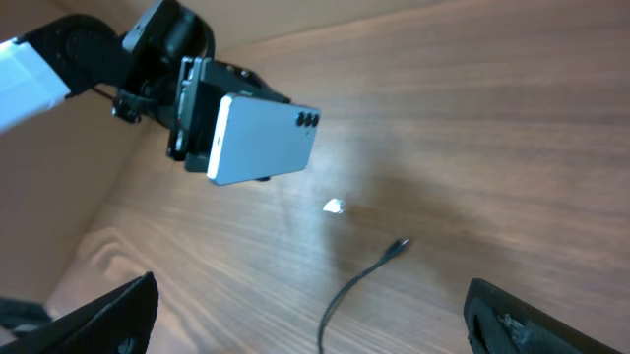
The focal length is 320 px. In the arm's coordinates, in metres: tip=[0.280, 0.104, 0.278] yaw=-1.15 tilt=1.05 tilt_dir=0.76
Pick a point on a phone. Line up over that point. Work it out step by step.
Phone: at (266, 129)
Going straight down, the gripper lands at: (461, 340)
Gap right in the picture ≈ -0.093 m
Gap up in the picture ≈ 0.154 m
Picture right, in the arm's axes = (cos(yaw), sin(yaw)) = (cos(-1.15), sin(-1.15)) = (0.408, -0.913)
Picture up, in the arm's axes = (-sin(yaw), cos(yaw)) = (0.913, 0.408)
Move = gap right × picture right + gap up × picture up = -0.093 × (0.408, -0.913) + 0.154 × (0.913, 0.408) = (0.103, 0.148) m
Goal = tip + move = (0.280, 0.104) + (0.103, 0.148) = (0.383, 0.252) m
Distance to move = √(0.103² + 0.148²) = 0.180 m
Lined up before moving (within 0.02 m)? 0.180 ≥ 0.02, so no
